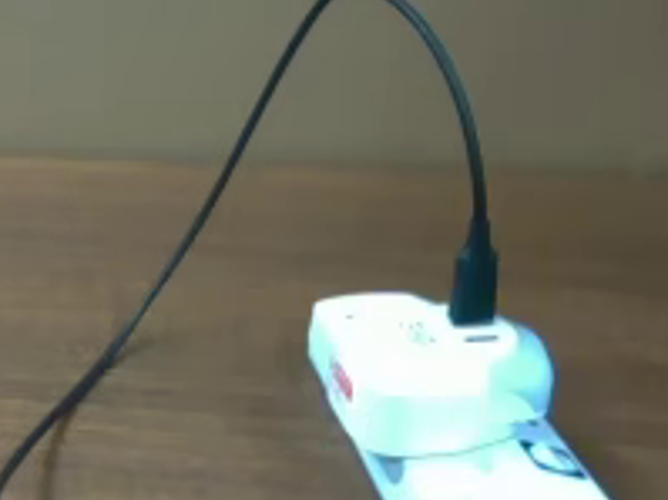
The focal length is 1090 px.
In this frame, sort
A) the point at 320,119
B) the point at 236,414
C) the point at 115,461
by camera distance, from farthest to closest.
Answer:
1. the point at 320,119
2. the point at 236,414
3. the point at 115,461

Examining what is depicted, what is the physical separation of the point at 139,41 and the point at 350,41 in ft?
0.392

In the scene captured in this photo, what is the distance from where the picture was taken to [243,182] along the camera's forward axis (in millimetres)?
619

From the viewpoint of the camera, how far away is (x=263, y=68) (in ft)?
2.058

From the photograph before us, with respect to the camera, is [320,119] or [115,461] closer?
[115,461]

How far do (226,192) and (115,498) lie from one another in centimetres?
25.6

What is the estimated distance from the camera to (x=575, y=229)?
1.983 feet

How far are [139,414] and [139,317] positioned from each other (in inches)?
2.73

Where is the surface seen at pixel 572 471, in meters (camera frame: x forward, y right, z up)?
(0.385, 0.074, -0.072)

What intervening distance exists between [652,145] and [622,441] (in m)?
0.287

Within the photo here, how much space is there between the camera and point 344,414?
396mm

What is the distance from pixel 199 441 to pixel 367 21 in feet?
0.988

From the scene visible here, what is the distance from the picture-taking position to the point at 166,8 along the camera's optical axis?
1.973 ft

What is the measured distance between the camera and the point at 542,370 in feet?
1.258

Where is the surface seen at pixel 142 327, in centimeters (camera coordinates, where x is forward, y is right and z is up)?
(47.4, -8.4, -3.4)

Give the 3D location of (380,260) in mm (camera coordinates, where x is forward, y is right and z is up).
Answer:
(554, 20, -4)

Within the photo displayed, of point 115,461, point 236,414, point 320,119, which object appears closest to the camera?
point 115,461

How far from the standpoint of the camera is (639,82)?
2.189 ft

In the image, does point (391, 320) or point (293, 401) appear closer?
point (391, 320)

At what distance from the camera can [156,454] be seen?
1.309ft

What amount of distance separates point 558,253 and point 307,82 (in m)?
0.168

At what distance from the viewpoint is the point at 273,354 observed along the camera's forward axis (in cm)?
46.8

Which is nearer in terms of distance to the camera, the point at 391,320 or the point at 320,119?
the point at 391,320
